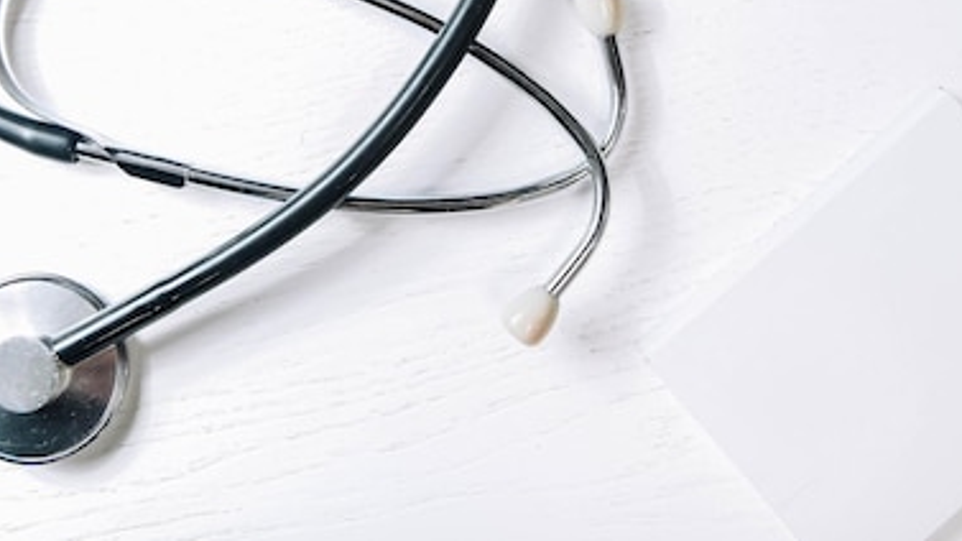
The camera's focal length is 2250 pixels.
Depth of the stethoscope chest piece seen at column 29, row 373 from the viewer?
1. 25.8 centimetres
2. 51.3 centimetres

2

